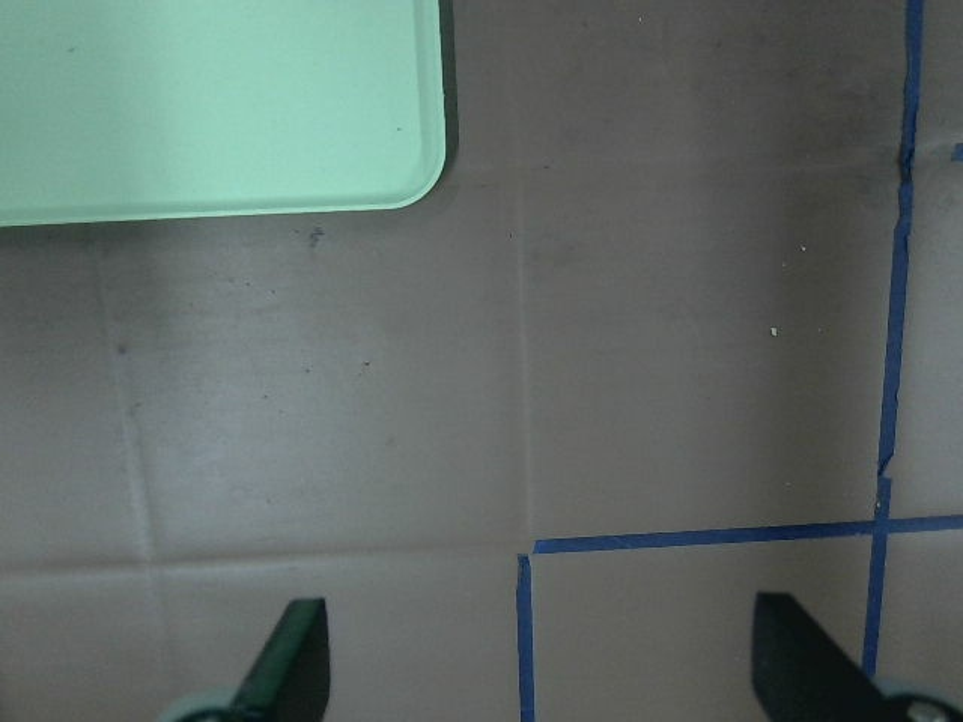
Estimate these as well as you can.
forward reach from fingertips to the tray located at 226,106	9.9 inches
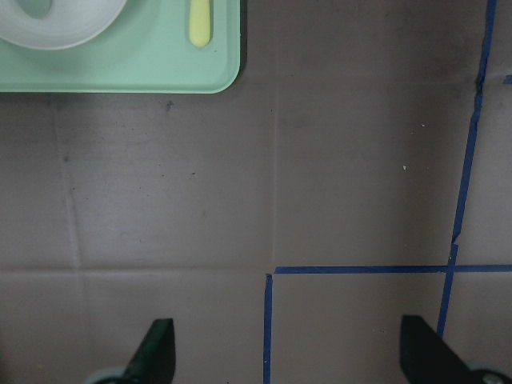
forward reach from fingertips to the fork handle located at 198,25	9.9 inches
